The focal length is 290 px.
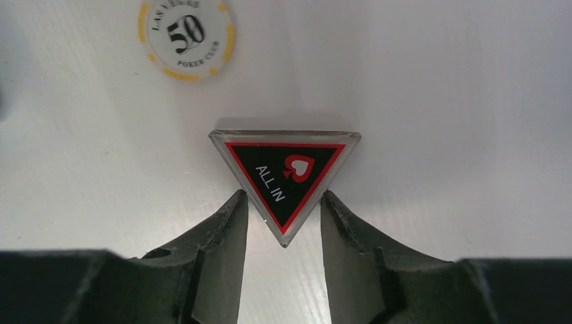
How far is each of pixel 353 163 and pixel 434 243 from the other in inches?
2.61

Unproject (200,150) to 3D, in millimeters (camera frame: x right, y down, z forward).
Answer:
(-44, -6, 145)

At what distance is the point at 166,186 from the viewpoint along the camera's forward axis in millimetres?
152

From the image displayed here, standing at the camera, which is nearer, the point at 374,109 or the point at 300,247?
the point at 374,109

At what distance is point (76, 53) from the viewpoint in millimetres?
132

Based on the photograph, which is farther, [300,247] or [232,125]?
[300,247]

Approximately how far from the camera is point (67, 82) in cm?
13.6

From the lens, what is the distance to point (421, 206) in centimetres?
15.2

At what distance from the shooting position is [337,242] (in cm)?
8.3

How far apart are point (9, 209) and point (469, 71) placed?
247 millimetres

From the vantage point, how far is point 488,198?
5.90 inches

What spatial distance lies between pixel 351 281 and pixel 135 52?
5.16 inches

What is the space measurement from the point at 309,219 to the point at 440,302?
0.122 m

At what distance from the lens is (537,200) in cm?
15.0

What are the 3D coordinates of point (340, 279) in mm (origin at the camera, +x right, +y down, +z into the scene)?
(14, 32, 78)

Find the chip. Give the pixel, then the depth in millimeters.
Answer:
(184,38), 129 millimeters

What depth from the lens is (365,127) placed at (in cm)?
14.0
